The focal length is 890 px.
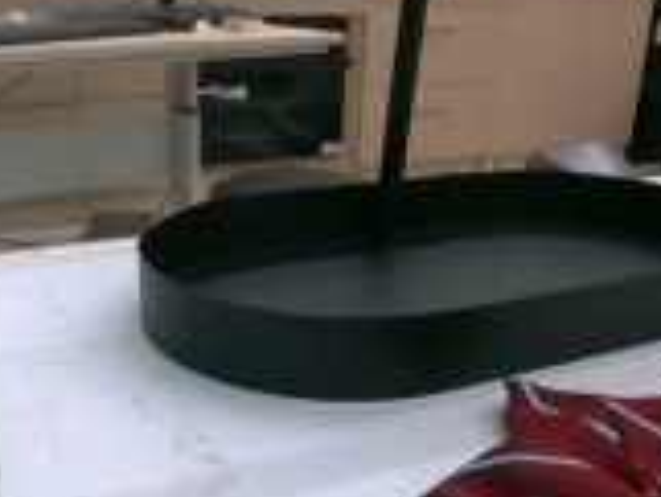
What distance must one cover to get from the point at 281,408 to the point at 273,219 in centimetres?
15.5

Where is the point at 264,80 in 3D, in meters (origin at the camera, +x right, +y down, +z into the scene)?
(-0.223, -0.552, 2.969)

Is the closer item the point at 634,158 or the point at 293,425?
the point at 293,425

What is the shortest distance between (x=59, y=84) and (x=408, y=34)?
2416 mm

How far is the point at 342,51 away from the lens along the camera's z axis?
3079 mm

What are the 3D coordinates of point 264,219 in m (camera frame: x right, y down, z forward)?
(-0.032, -0.013, 0.427)

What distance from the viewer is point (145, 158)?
2.168 m

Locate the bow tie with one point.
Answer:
(609, 466)

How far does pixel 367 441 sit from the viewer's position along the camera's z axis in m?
0.271

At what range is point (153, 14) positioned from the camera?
6.209 feet

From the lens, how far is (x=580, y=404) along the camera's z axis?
288 mm

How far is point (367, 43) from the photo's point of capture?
3.104m

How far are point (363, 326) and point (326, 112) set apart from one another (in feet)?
9.485

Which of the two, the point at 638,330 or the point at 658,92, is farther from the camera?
the point at 658,92

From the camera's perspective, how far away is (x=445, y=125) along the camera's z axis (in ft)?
11.459

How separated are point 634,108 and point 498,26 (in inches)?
34.70

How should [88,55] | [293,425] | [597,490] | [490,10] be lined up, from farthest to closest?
[490,10] > [88,55] > [293,425] > [597,490]

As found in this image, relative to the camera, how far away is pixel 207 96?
286.5cm
